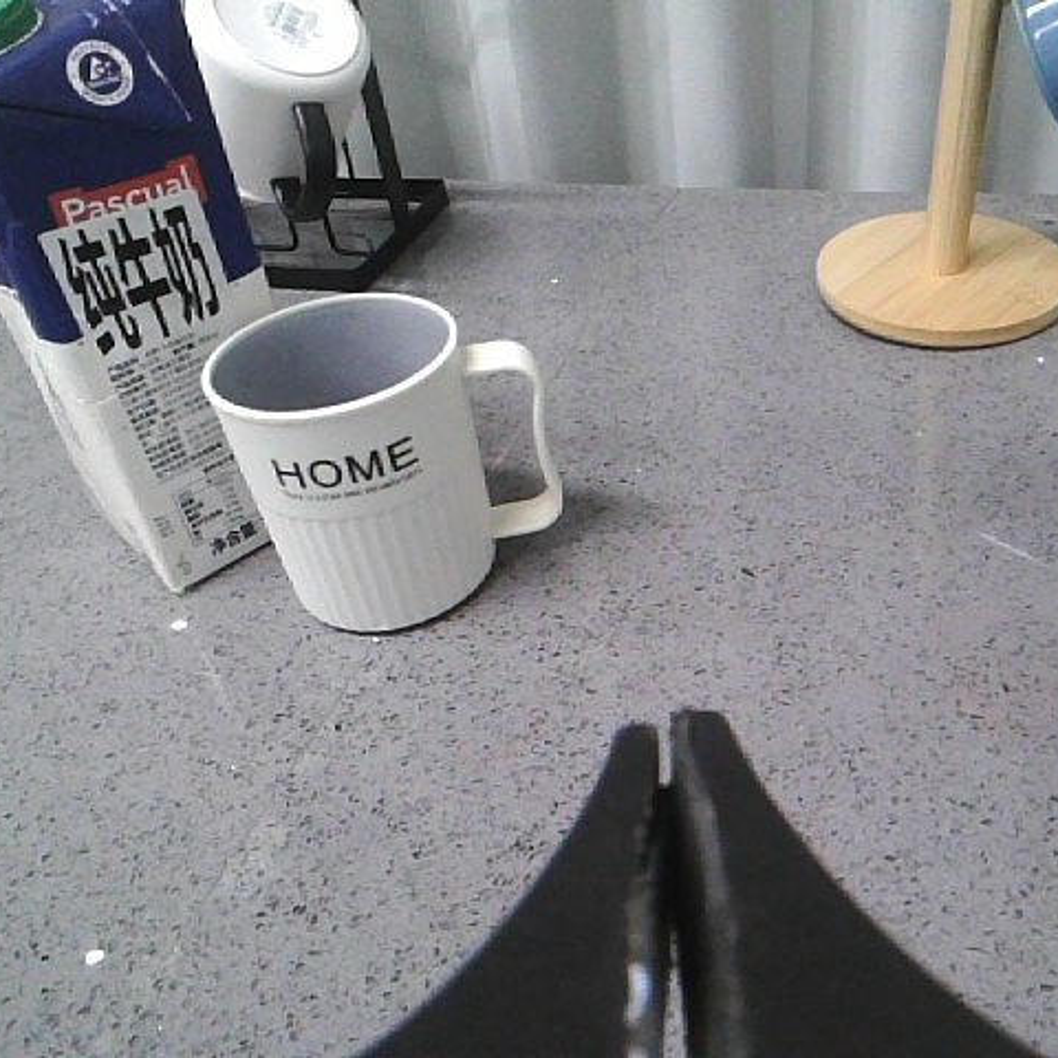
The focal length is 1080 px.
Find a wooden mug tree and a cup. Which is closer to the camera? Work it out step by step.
Wooden mug tree: pixel (946, 276), depth ≈ 54.0 cm
Cup: pixel (309, 369), depth ≈ 38.7 cm
Compare the depths: 38.7 < 54.0
Closer to the camera: cup
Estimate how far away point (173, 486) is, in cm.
38.8
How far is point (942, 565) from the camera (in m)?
0.393
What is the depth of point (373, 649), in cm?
38.2
